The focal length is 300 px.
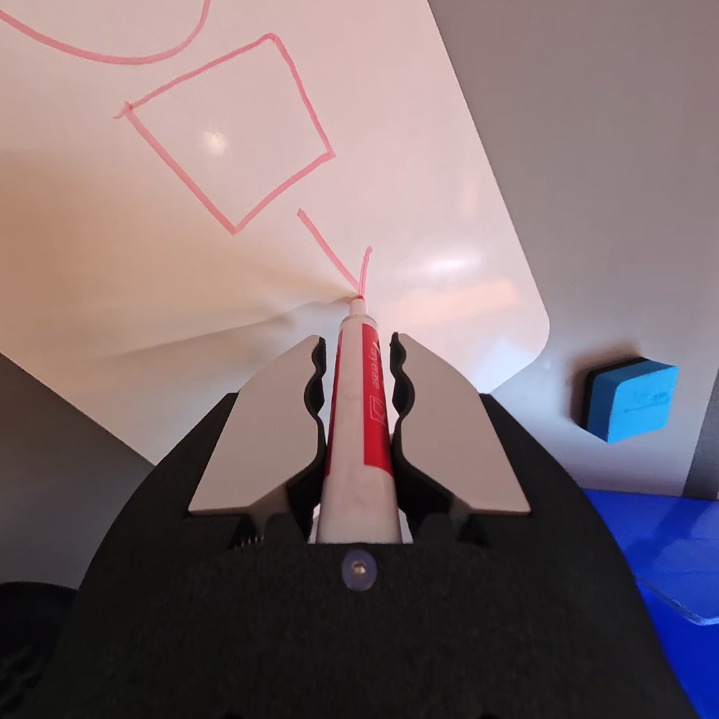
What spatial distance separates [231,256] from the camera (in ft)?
0.45

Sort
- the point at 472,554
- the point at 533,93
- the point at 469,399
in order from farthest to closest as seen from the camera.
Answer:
the point at 533,93, the point at 469,399, the point at 472,554

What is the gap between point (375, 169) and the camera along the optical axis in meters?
0.14

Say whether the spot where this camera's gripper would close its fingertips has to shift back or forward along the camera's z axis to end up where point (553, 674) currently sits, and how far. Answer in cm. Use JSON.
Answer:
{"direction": "back", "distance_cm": 10.5}

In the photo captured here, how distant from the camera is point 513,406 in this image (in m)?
0.20

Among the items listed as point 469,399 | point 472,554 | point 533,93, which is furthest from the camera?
point 533,93

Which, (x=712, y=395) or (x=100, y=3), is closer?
(x=100, y=3)

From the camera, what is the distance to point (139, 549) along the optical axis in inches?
2.20

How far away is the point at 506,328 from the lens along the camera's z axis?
182 mm

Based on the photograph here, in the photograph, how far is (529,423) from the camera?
213 mm

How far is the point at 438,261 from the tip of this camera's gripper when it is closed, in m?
0.06

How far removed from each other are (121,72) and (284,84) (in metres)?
0.06

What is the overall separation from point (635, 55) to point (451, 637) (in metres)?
0.25

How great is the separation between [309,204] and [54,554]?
23.3 centimetres

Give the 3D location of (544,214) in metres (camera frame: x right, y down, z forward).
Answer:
(0.100, -0.079, 0.164)

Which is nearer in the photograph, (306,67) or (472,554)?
(472,554)

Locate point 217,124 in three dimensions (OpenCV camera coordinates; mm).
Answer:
(-57, -94, 121)

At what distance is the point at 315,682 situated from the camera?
39 millimetres

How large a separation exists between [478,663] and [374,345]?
0.286 feet

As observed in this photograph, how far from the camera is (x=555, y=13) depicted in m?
0.13

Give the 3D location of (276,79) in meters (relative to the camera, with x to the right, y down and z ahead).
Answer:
(-0.033, -0.112, 0.120)

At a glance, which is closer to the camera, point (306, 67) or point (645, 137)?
point (306, 67)

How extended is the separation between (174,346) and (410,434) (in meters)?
0.12

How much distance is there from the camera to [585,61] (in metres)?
0.14

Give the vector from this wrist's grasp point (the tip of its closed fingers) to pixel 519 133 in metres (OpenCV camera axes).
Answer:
(0.078, -0.102, 0.003)

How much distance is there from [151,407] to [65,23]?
148 millimetres

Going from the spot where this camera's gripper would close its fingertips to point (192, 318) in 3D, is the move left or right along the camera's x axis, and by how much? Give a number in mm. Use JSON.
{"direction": "left", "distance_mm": 79}
